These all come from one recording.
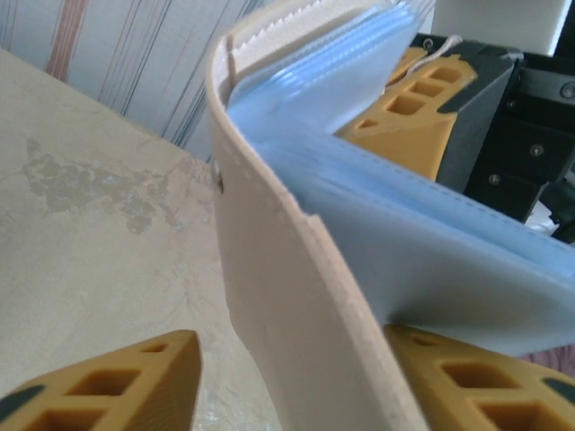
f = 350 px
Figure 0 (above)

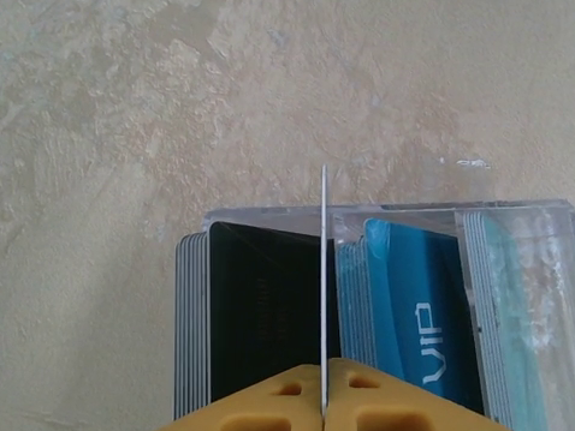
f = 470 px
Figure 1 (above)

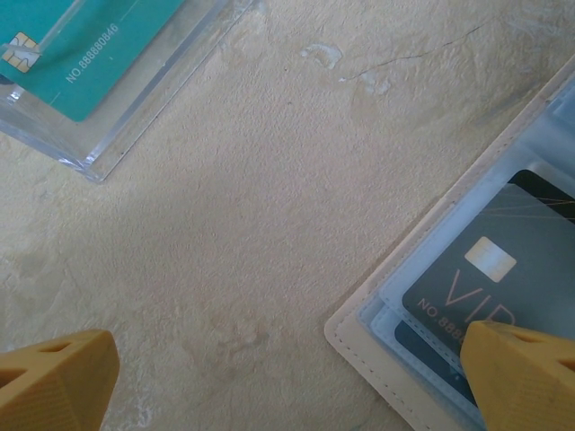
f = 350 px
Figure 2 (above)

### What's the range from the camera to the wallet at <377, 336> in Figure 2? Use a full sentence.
The wallet at <377, 336> in Figure 2 is at a depth of 11.0 cm.

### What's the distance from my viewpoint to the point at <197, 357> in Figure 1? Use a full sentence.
From where the picture was taken, the point at <197, 357> in Figure 1 is about 10.2 cm away.

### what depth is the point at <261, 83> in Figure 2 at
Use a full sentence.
Along the camera's viewing axis, the point at <261, 83> in Figure 2 is 13.4 cm out.

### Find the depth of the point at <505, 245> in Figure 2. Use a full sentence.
The z-distance from the camera to the point at <505, 245> in Figure 2 is 10.1 cm.

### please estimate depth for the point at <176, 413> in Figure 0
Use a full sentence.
The point at <176, 413> in Figure 0 lies at roughly 7.6 cm from the camera.

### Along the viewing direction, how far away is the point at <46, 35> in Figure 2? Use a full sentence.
By my estimate, the point at <46, 35> in Figure 2 is 12.0 cm from the camera.

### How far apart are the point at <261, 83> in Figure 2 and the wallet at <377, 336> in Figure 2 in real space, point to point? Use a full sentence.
A string stretched from the point at <261, 83> in Figure 2 to the wallet at <377, 336> in Figure 2 would measure 9.9 cm.

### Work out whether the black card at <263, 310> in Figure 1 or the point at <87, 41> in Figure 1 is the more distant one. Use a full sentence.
Given the black card at <263, 310> in Figure 1 and the point at <87, 41> in Figure 1, the farther one from the lens is the point at <87, 41> in Figure 1.

